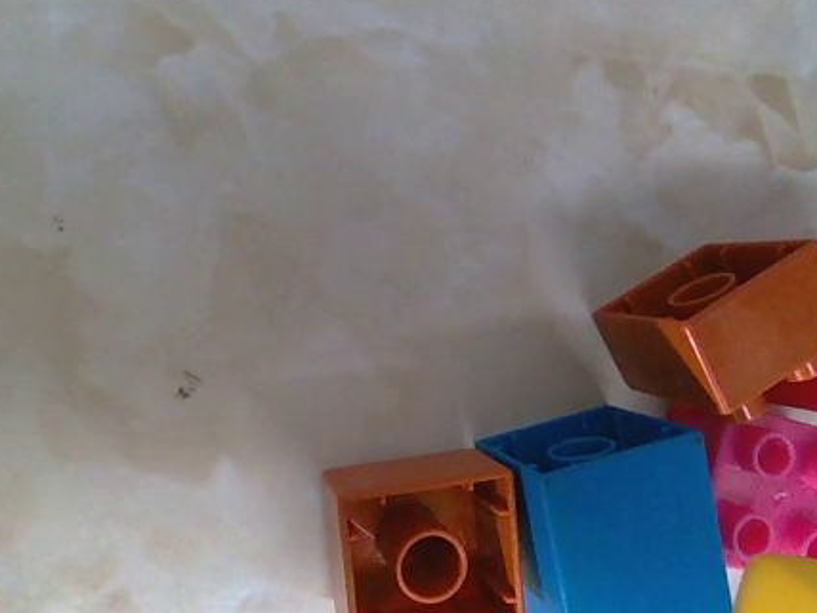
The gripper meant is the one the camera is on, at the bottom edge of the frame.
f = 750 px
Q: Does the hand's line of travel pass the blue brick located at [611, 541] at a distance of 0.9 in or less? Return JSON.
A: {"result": false}
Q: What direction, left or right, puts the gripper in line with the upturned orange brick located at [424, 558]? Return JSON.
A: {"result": "right"}
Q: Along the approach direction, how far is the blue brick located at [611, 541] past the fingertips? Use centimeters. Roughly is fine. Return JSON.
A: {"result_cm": 3}
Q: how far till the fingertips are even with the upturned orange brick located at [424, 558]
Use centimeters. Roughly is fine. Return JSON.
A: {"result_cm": 4}
